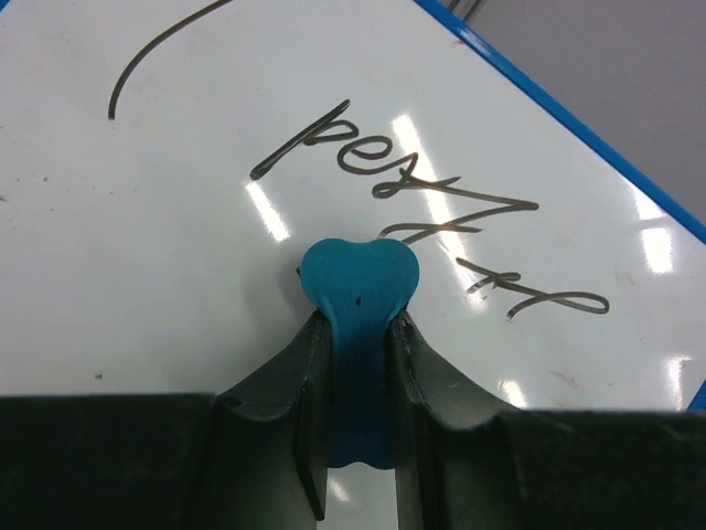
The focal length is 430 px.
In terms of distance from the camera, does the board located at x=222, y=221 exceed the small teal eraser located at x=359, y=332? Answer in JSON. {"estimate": true}
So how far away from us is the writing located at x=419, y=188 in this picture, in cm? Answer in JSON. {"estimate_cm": 16.2}
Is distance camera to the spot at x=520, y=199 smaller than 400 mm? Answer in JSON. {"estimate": true}
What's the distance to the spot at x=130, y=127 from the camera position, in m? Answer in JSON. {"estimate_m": 0.149}
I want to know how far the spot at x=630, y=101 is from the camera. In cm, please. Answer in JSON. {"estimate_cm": 37.6}
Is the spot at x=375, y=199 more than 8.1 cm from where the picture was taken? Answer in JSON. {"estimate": true}
